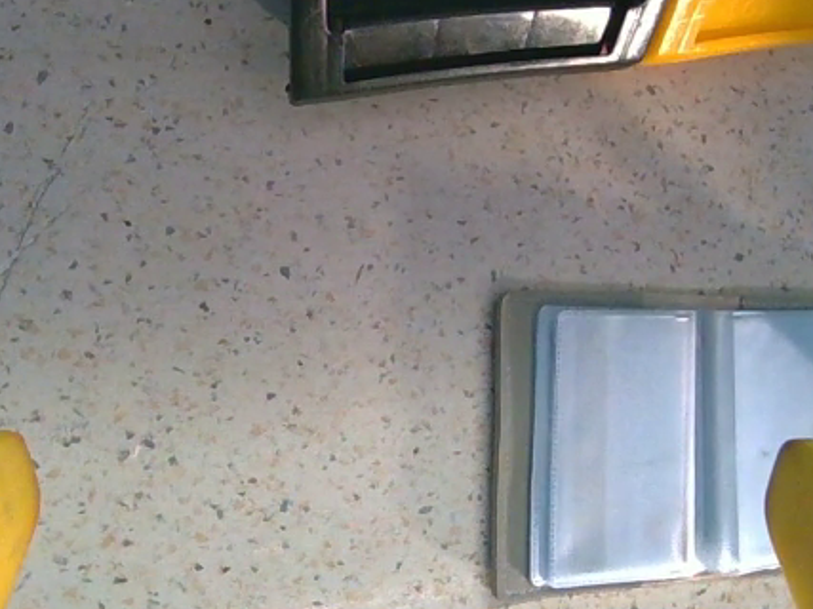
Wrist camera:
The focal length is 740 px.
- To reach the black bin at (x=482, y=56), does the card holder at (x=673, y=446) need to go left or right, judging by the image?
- left
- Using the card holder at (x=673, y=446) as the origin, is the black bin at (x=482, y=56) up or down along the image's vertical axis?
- up
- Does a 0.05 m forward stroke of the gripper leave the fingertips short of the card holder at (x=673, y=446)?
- yes
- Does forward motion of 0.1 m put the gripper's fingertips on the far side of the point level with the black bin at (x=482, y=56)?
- no
